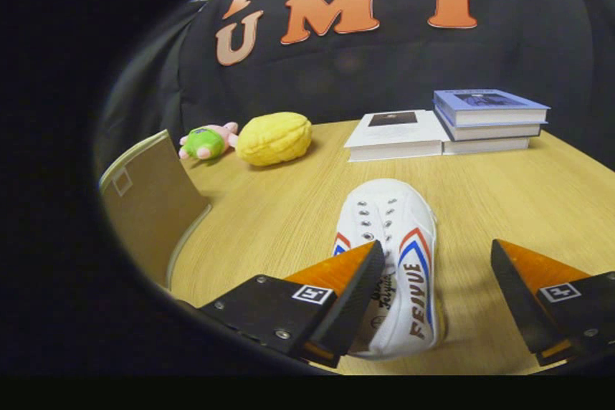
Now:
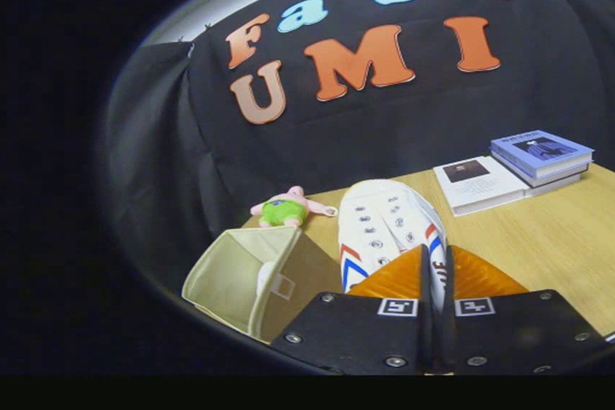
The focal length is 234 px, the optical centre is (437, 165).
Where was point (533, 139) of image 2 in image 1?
[482, 93]
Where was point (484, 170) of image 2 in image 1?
[413, 120]
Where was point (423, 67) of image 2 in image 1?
[390, 18]
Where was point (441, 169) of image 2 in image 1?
[371, 116]
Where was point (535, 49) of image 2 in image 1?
[520, 16]
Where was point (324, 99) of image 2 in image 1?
[286, 43]
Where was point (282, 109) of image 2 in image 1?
[249, 51]
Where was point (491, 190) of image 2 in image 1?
[403, 136]
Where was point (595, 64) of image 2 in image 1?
[589, 46]
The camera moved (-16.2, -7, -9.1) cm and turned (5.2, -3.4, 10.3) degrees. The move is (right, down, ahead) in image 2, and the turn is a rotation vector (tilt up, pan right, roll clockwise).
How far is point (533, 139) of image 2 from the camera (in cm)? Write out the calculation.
Match in image 1: (482, 93)
Lens distortion: too large to triangulate
Estimated depth ≈ 61.3 cm
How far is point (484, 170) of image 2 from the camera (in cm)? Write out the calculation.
Match in image 1: (413, 120)
Lens distortion: too large to triangulate
Estimated depth ≈ 62.2 cm
